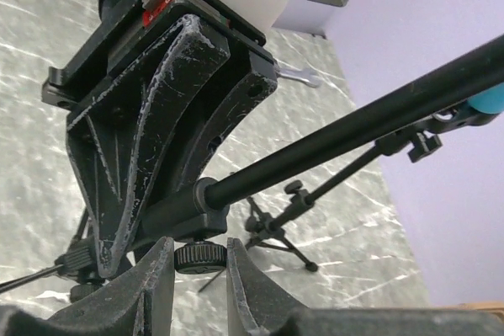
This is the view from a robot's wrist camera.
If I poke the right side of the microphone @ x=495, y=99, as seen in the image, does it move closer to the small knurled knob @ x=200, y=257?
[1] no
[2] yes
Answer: 2
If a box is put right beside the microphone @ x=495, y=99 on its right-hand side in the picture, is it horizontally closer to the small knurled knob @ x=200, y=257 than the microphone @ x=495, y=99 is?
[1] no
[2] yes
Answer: 1
